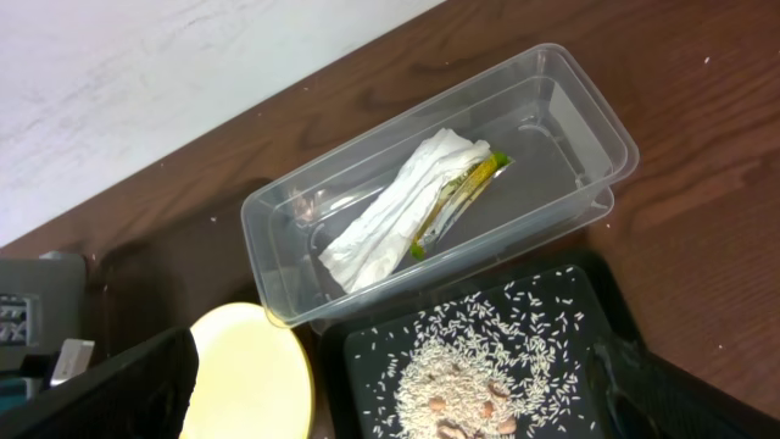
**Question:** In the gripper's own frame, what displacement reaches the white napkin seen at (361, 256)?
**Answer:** left: 28 millimetres / down: 135 millimetres / forward: 284 millimetres

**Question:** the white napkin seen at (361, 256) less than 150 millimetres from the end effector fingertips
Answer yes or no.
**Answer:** no

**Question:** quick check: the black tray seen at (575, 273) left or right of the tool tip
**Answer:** right

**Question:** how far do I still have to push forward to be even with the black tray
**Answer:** about 239 millimetres

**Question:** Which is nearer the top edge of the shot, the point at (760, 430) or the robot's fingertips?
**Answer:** the robot's fingertips

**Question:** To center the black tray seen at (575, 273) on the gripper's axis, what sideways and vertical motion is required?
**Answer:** right: 173 millimetres / down: 127 millimetres

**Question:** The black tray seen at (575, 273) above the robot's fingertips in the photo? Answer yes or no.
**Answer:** yes

